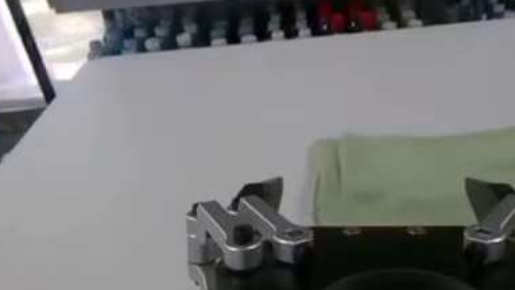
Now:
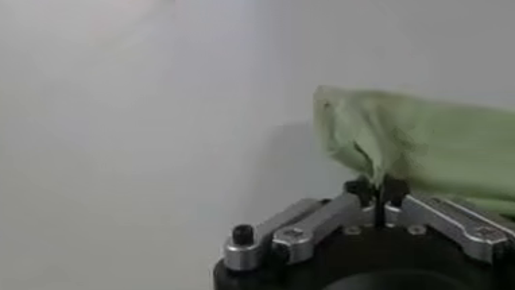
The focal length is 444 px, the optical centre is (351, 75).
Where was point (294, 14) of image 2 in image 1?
[183, 152]
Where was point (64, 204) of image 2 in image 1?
out of view
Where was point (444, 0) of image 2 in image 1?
[352, 99]
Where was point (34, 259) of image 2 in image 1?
out of view
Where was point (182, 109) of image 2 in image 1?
out of view
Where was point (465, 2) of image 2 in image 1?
[375, 97]
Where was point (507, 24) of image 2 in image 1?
[427, 119]
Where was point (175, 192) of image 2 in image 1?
out of view
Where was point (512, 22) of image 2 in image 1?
[431, 114]
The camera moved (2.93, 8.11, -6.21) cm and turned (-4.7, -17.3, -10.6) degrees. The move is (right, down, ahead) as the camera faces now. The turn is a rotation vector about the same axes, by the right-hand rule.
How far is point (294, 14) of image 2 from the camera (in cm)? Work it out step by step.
In image 1: (183, 152)
Lens distortion: small
Without the rotation = (183, 152) rotated by (4.7, 17.3, 10.6) degrees = (318, 93)
Parallax in y = 93 − 14 = 79 px
Pixels from centre = 93 − 75 = 18 px
Depth = (focal length × move down − pixels from centre × move ahead) ÷ parallax = (444 × 8.11 − 18 × (-6.21)) ÷ 79 = (3600.84 − (-111.78)) ÷ 79 = 3712.62 ÷ 79 = 47.0 cm
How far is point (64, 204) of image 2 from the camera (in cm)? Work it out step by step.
In image 1: out of view, so can't triangulate
Depth by eye ≈ 25.8 cm
